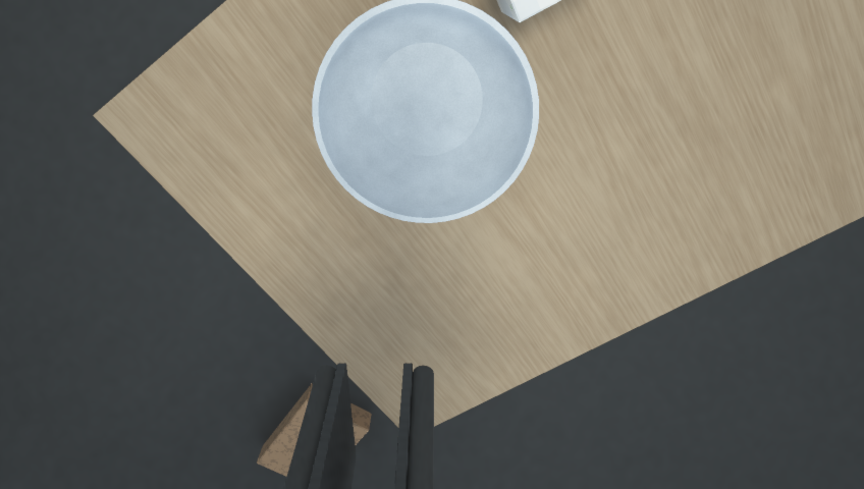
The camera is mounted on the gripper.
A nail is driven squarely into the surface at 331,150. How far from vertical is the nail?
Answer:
Roughly 83°.
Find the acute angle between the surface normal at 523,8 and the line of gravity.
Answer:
Roughly 1°.
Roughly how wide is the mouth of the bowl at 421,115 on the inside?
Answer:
Roughly 106 mm.
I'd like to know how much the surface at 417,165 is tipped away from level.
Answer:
Roughly 41°.
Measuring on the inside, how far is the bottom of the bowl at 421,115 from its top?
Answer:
Roughly 43 mm.
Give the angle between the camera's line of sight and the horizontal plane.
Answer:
Roughly 62°.
